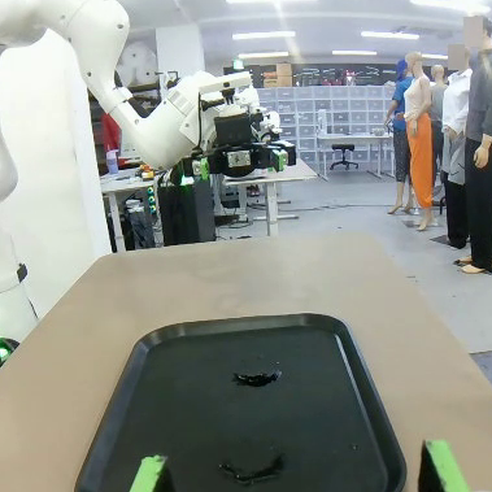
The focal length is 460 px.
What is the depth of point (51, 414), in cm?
45.8
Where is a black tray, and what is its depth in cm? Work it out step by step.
Pixel: (313, 427)
Edges: (96, 437), (386, 416)
Size in the image = sqrt((386 - 96)^2 + (437 - 416)^2) = 291 px
True size: about 26.5 cm
Depth = focal length * true size / size in the image = 460 * 26.5 / 291 = 41.9 cm
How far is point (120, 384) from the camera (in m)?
0.473
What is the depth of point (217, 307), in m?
0.679
